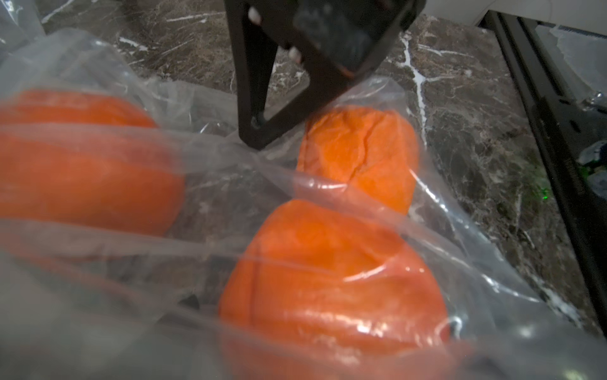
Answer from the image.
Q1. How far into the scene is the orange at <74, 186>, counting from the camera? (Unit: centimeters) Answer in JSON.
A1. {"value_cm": 8.7}

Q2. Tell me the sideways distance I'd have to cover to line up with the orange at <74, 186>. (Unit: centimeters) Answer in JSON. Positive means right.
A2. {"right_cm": -9.3}

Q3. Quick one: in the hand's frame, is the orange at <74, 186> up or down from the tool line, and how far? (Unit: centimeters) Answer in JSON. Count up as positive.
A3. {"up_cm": 5.0}

